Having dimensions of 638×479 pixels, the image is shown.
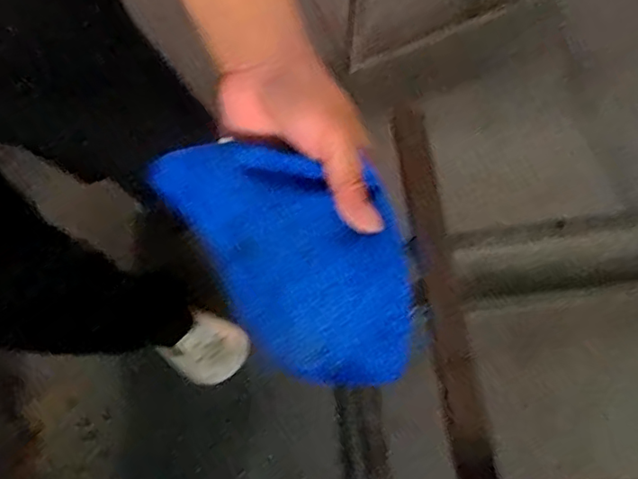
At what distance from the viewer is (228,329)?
3.418 feet

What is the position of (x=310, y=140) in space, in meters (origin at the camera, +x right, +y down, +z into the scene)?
(-0.004, -0.054, 0.315)

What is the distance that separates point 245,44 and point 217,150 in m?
0.062

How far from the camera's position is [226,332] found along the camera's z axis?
103.5 centimetres

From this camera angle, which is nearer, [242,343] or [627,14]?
[242,343]

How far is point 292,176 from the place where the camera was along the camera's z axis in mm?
325

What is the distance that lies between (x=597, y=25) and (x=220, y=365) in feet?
3.379

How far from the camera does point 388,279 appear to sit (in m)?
0.313

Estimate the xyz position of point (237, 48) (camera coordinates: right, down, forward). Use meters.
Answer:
(-0.045, -0.105, 0.318)

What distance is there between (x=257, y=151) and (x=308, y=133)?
1.31 inches

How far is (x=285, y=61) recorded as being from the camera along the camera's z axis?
0.311 m

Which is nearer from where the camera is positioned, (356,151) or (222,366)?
(356,151)

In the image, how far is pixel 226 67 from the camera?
1.068 feet

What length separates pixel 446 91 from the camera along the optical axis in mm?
1408

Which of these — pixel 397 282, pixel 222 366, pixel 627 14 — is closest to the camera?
pixel 397 282

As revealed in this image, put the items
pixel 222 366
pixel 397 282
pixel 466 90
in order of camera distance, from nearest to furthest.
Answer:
pixel 397 282 → pixel 222 366 → pixel 466 90

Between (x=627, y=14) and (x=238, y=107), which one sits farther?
(x=627, y=14)

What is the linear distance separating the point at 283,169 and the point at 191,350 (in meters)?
0.694

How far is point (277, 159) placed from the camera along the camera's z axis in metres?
0.327

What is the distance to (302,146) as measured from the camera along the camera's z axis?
31.9 cm

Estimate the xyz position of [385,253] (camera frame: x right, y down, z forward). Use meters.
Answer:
(0.036, 0.008, 0.313)

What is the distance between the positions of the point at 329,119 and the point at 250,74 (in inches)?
2.02
